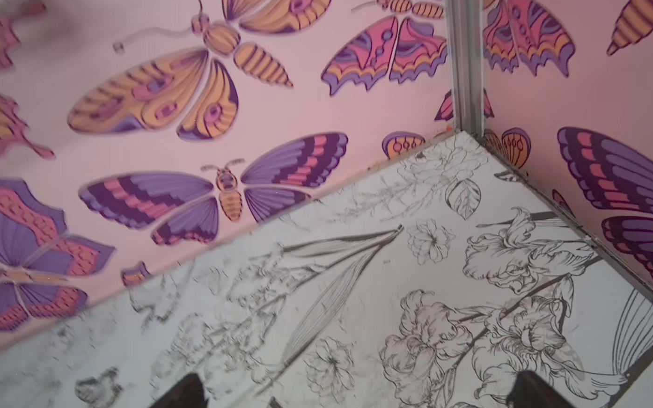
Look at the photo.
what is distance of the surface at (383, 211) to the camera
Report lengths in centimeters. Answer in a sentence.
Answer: Relative to the camera, the surface at (383, 211) sits at a depth of 43.9 centimeters.
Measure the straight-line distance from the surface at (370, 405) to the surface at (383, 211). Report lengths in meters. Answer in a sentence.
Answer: The Euclidean distance from the surface at (370, 405) to the surface at (383, 211) measures 0.229 meters.
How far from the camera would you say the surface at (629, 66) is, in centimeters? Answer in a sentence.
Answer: The distance between the lens and the surface at (629, 66) is 23.3 centimeters.
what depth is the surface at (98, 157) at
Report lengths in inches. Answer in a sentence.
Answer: The surface at (98, 157) appears at a camera distance of 17.6 inches.
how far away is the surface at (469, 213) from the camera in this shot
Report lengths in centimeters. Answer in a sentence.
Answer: The range from the camera to the surface at (469, 213) is 38.1 centimeters.
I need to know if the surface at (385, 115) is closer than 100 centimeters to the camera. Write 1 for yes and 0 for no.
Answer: 1
